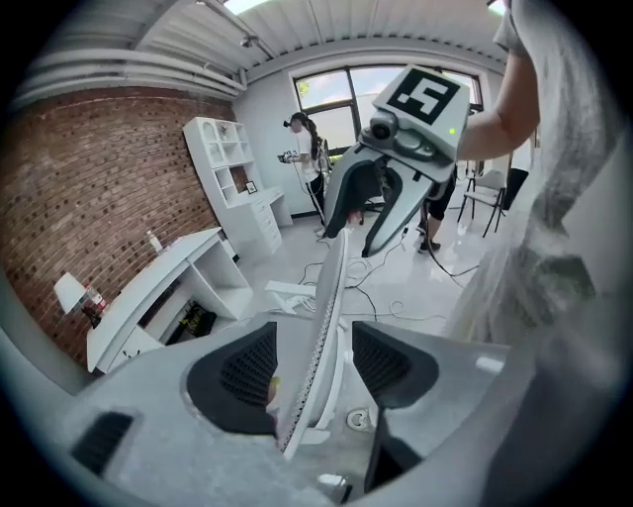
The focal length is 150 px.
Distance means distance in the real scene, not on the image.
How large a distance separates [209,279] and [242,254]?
0.668m

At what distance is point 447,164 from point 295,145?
285.2cm

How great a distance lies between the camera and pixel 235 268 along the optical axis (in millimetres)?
1256

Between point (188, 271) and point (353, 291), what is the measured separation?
1.316 meters

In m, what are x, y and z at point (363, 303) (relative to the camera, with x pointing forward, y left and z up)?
(1.100, -0.361, -0.424)

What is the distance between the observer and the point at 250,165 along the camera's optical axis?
89.66 inches

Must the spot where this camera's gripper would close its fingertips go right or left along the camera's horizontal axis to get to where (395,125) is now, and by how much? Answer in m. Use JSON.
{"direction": "right", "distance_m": 0.063}

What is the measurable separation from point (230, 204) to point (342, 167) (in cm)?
202.9

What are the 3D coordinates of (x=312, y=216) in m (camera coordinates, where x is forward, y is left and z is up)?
(2.895, 0.100, 0.644)

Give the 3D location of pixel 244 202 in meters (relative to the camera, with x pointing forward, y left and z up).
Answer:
(1.645, 0.864, 0.557)

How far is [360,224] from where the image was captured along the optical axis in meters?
2.196

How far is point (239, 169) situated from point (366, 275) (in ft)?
8.339

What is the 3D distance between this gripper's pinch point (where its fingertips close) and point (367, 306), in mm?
1098

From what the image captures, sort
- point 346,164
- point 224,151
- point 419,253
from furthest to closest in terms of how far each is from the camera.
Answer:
point 224,151, point 419,253, point 346,164

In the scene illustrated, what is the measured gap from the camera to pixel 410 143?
106 millimetres

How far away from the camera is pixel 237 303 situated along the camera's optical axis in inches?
49.77

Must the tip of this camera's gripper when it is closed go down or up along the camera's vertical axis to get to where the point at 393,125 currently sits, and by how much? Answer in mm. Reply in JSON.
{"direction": "up", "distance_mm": 164}

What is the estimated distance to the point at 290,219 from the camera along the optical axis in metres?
2.700

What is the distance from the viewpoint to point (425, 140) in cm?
9.9

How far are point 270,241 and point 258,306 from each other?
36.32 inches

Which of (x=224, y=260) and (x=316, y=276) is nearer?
(x=224, y=260)

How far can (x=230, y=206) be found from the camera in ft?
5.458

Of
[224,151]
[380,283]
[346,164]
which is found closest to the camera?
[346,164]

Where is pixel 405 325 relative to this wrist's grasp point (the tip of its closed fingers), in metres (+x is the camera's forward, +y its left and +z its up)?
(0.755, -0.586, -0.463)

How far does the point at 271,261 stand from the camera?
6.118 feet
